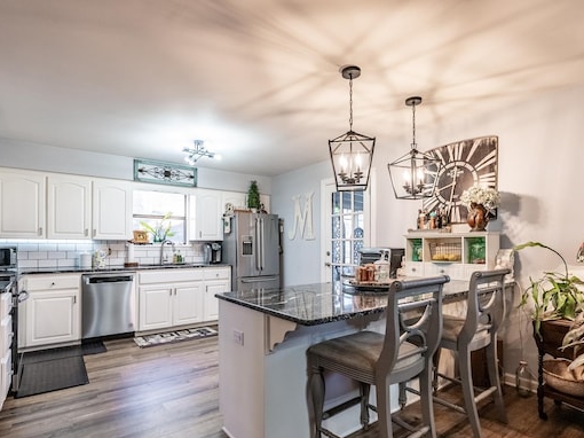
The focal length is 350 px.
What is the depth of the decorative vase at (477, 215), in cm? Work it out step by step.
Edge pixels: (477, 203), (477, 231)
True span: about 24.4 cm
Apparent span = 231 - 203 = 28 px
Depth = focal length * true span / apparent span = 350 * 24.4 / 28 = 305.0 cm
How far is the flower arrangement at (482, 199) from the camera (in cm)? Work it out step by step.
Edge pixels: (460, 196), (499, 202)
True span: about 33.5 cm
Apparent span = sqrt((499 - 460)^2 + (202 - 196)^2) = 39 px
Depth = focal length * true span / apparent span = 350 * 33.5 / 39 = 300.6 cm
